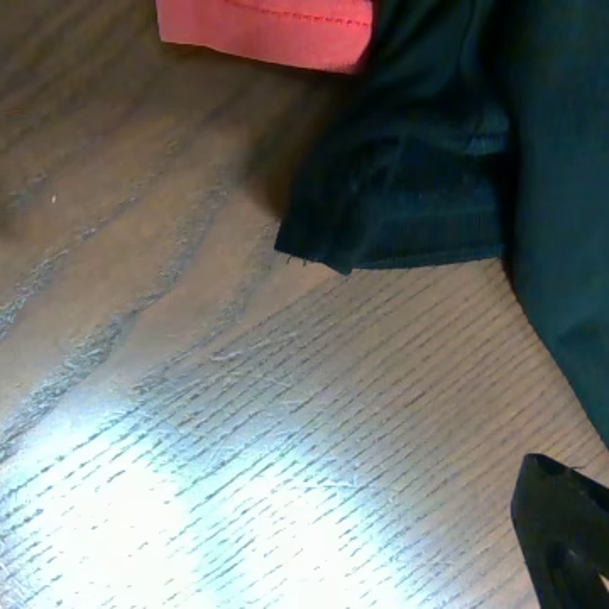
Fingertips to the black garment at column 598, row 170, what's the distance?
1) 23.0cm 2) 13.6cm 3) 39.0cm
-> 2) 13.6cm
